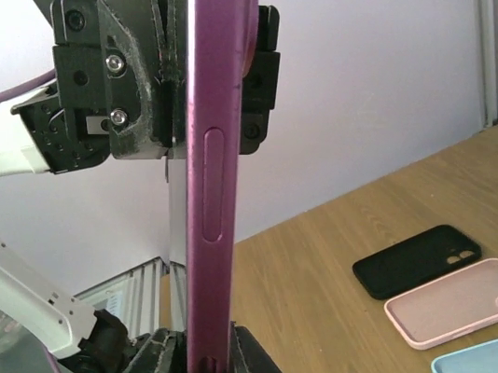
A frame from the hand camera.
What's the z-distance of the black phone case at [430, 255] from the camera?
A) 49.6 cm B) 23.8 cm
A) 49.6 cm

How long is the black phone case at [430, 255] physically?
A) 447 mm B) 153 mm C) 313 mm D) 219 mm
B) 153 mm

